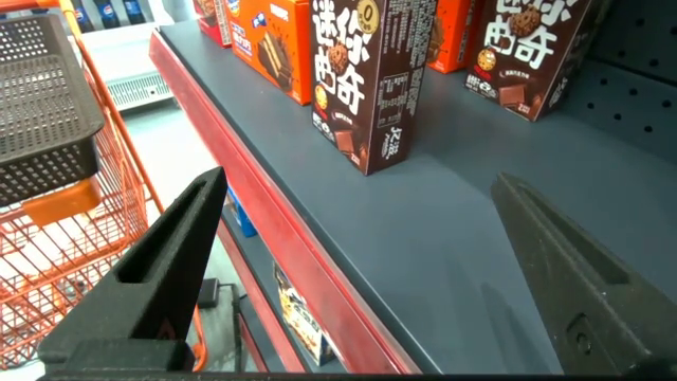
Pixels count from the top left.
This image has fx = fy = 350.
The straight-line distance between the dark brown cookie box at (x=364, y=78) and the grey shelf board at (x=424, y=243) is 5 in.
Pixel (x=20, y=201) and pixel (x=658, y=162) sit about 28 in from each other.
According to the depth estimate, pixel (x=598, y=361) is 3 in from the camera.
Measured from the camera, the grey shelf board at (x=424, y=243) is 10 in away.
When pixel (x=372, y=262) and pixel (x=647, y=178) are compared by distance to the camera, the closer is pixel (x=372, y=262).
